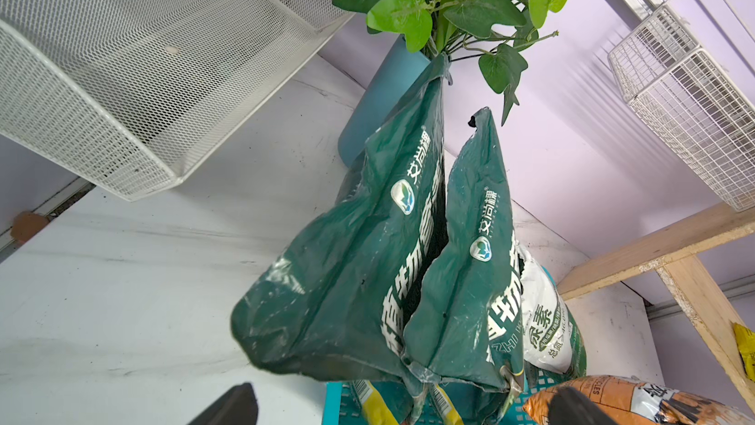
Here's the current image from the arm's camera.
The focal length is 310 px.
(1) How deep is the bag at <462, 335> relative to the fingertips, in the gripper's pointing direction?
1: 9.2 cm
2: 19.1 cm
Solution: 1
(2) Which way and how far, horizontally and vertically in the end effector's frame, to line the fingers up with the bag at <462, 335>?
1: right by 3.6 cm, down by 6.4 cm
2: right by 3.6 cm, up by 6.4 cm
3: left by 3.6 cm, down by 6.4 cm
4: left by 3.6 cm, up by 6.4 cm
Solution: 1
